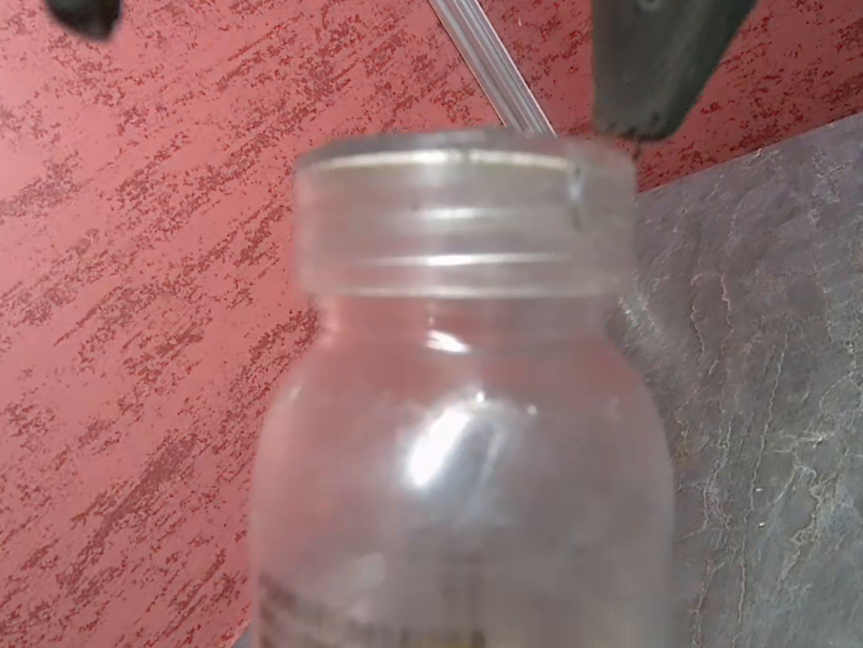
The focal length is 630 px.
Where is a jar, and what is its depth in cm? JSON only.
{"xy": [463, 461], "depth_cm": 5.9}
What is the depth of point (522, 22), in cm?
68.1
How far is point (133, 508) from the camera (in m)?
0.468
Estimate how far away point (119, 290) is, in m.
0.475
